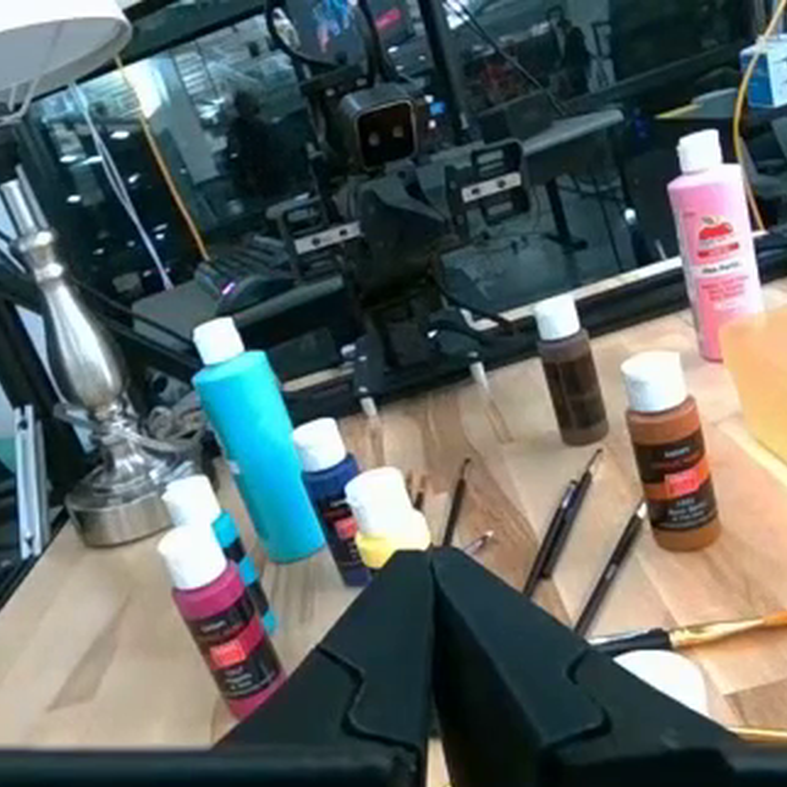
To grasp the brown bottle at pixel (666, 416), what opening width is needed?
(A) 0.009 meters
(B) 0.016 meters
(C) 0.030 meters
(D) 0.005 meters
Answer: (C)
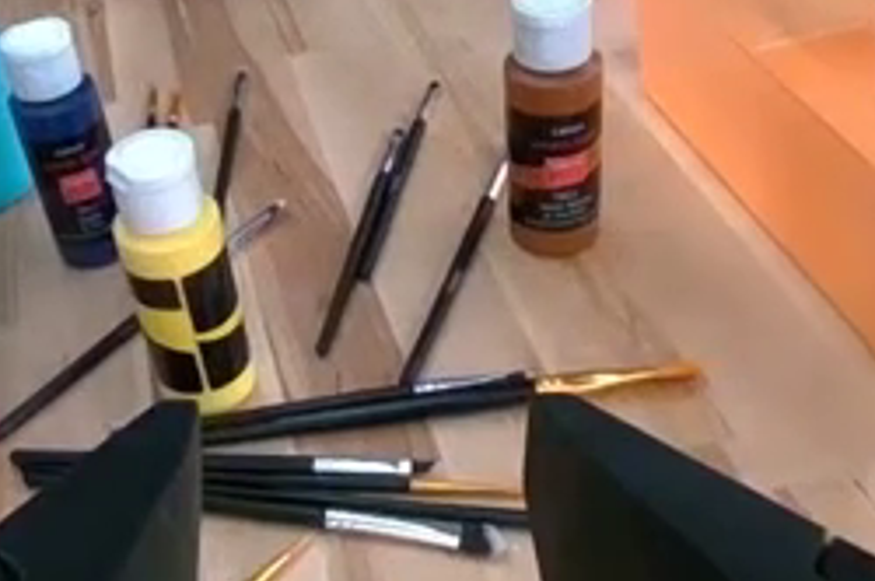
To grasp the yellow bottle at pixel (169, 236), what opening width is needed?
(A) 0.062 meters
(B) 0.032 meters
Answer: (B)
